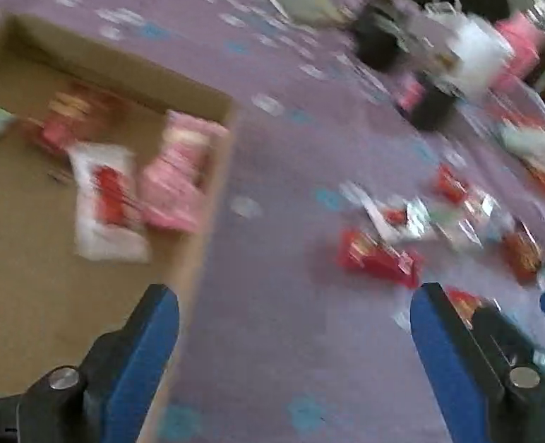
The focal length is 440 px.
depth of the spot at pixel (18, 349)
Approximately 18.3 cm.
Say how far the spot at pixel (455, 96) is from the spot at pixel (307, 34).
Approximately 19.6 cm.
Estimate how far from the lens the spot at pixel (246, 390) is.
Approximately 22.6 cm.
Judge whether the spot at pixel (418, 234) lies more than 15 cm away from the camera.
Yes.
